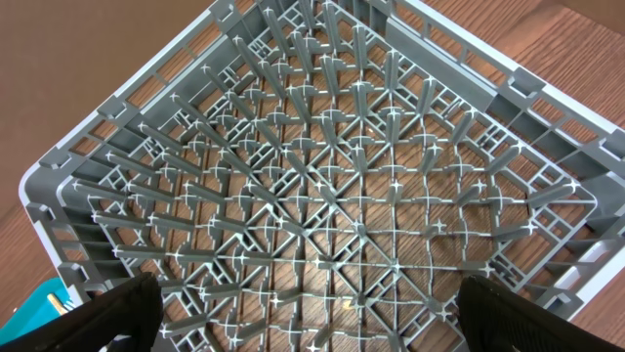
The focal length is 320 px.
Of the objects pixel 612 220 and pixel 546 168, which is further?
pixel 546 168

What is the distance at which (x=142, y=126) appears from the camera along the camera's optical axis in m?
0.417

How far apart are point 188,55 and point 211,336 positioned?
1.254ft

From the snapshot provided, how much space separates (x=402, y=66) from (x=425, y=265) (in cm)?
25.6

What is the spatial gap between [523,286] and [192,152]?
17.19 inches

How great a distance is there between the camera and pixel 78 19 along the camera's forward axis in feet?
1.308

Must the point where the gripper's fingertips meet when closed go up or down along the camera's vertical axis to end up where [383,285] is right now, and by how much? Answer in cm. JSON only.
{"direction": "down", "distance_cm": 9.0}

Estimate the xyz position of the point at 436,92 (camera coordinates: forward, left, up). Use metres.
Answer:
(0.399, -0.160, 0.104)

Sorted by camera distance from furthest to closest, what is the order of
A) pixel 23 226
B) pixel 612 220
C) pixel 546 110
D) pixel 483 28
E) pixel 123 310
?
pixel 23 226 → pixel 483 28 → pixel 546 110 → pixel 612 220 → pixel 123 310

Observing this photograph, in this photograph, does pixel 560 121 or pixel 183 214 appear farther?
pixel 183 214

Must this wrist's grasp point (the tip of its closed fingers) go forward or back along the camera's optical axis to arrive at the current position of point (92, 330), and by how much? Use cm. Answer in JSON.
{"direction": "back", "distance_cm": 2.9}

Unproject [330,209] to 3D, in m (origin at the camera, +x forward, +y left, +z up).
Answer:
(0.388, -0.026, -0.043)

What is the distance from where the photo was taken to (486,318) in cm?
8.1

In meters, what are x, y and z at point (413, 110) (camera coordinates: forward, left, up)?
(0.398, -0.131, 0.081)

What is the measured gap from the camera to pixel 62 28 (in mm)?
393

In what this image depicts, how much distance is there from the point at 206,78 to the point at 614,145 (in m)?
0.469

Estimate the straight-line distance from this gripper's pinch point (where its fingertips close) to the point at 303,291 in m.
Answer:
0.299

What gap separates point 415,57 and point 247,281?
0.350 meters

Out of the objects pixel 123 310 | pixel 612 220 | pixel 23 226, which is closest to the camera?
pixel 123 310

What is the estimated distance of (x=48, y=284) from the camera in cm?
43.1

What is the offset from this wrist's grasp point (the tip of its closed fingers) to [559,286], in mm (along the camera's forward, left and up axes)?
(180, -219, -63)

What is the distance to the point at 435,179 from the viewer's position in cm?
37.8

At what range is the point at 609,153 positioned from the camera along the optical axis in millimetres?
286

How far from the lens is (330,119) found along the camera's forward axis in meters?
0.375

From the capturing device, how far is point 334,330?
0.353 metres

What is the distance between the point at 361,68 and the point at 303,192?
185 mm
